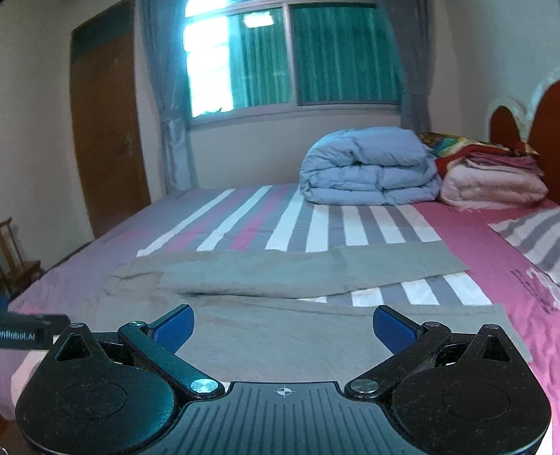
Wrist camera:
(1) Estimate how far from the lens the surface at (64, 194) is. I need it in centimeters. Just the number.
Solution: 195.7
(2) Point to the bed, then give the depth in centimeters.
Solution: (485, 245), 58.6 cm
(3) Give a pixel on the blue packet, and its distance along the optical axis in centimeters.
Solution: Not in this picture
